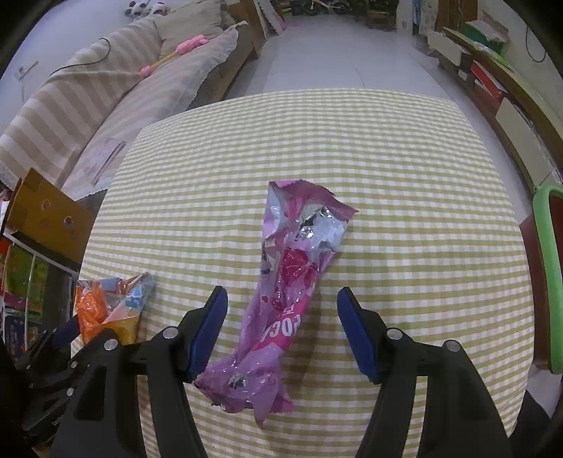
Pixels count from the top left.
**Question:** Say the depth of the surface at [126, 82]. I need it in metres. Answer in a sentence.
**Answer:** From the lens, the surface at [126, 82] is about 0.711 metres away.

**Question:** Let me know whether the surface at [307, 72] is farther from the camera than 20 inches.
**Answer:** Yes.

